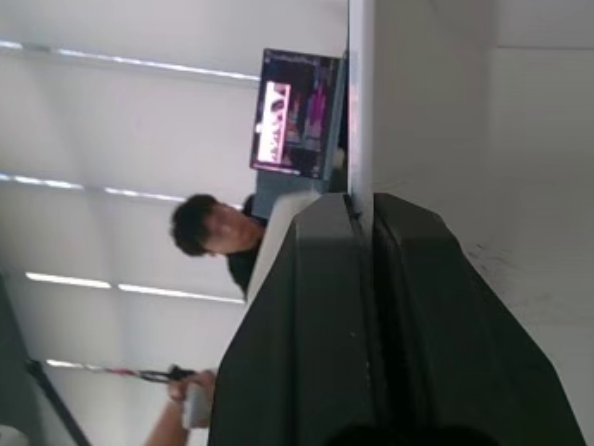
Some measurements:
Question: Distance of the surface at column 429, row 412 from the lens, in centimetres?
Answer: 6.2 centimetres

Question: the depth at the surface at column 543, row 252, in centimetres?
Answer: 12.2 centimetres

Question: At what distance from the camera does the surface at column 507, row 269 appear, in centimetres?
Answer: 12.2 centimetres

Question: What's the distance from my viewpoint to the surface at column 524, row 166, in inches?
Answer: 4.8 inches

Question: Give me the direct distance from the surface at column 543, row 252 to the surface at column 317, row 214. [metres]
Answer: 0.053 metres

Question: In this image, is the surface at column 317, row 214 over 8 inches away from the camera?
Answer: nope

